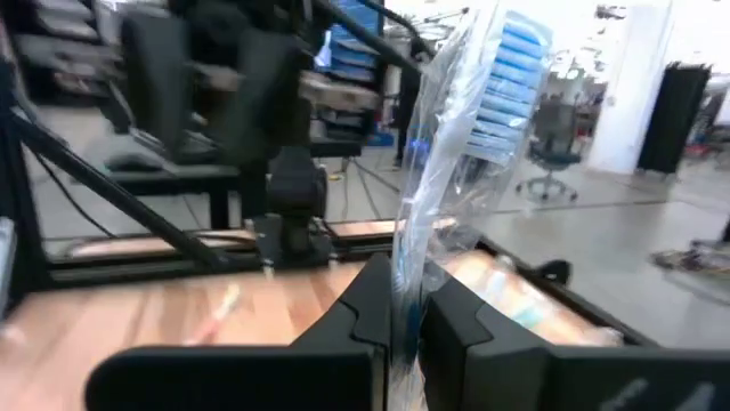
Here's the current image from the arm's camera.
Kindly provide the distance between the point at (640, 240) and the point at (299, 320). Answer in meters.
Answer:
3.874 meters
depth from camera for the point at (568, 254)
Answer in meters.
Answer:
2.962 meters
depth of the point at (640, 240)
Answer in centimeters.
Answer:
334.6 centimeters
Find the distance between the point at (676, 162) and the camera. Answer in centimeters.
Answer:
529.2 centimeters
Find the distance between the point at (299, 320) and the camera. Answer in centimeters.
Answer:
48.1 centimeters
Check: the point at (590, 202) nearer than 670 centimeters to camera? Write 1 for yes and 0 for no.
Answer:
1
